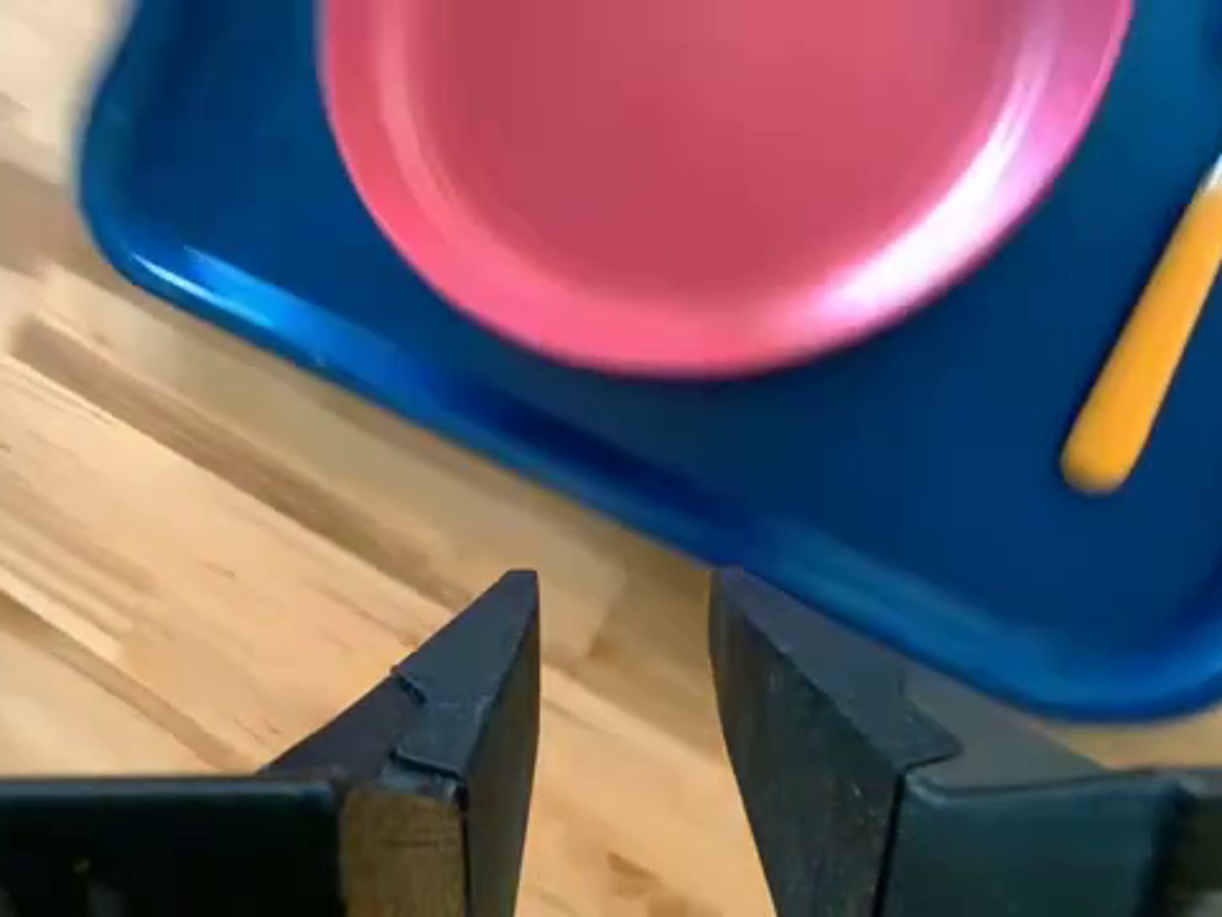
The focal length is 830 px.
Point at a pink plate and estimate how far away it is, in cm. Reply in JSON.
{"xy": [688, 182], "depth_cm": 28.3}
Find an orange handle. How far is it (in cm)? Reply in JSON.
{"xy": [1131, 390], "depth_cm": 25.1}
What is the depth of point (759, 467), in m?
0.28
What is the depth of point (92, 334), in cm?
34.6
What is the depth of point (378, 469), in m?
0.31
